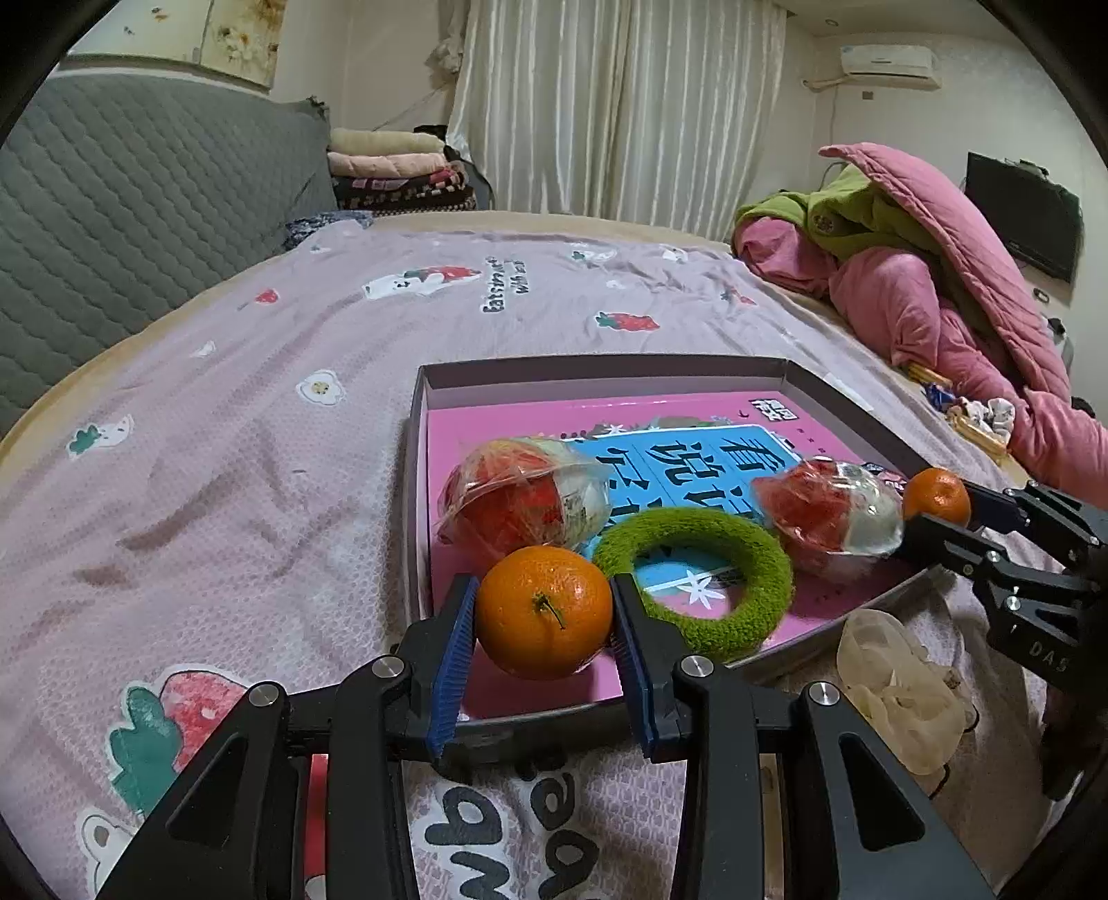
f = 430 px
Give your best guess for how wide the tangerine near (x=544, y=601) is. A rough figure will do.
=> Around 4 centimeters.
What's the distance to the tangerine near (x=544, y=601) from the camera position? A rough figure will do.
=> Around 10 centimeters.
